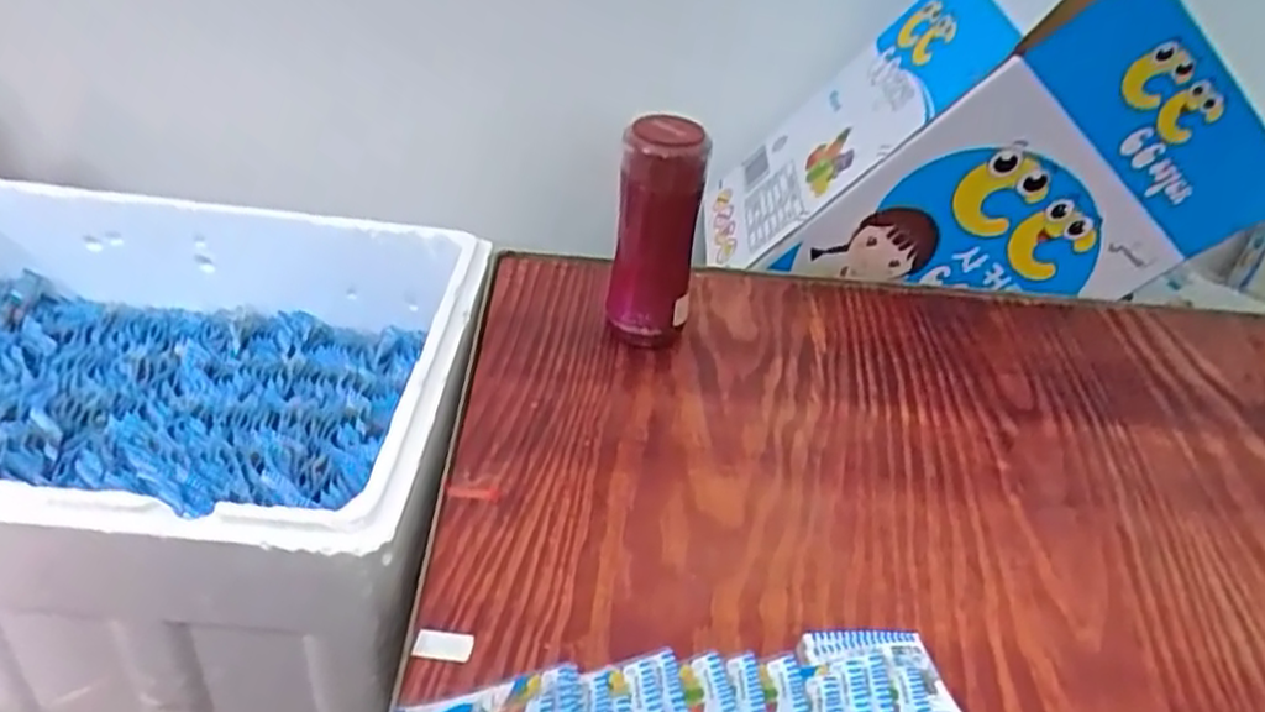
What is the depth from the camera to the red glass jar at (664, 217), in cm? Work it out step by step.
Edges: (670, 114), (644, 346)
Physical size across the view ≈ 19.5 cm
Size in pixels = √((670 - 644)² + (346 - 114)²) = 233 px
Focal length ≈ 870 px
Depth = focal length × physical size / size in pixels = 870 × 19.5 / 233 = 72.8 cm
